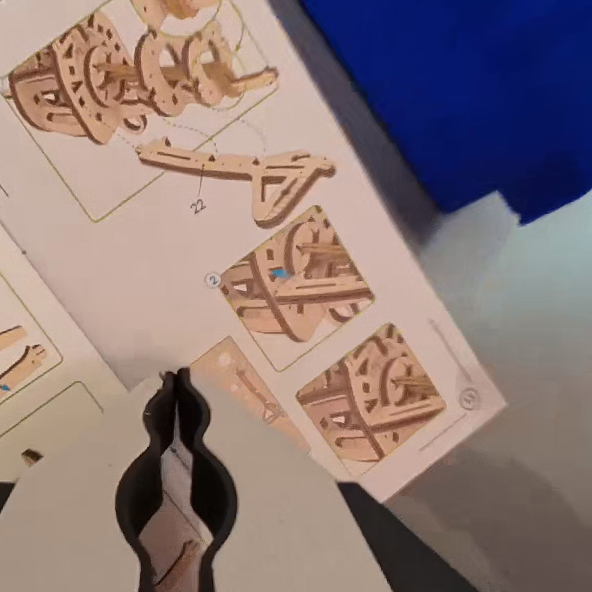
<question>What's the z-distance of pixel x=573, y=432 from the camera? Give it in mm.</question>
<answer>297 mm</answer>
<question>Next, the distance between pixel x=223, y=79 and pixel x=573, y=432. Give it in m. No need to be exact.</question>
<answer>0.24 m</answer>
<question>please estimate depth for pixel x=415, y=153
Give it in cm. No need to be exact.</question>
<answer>28 cm</answer>
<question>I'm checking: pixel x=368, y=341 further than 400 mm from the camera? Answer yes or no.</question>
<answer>no</answer>
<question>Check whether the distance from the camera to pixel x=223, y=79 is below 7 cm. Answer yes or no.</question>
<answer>no</answer>
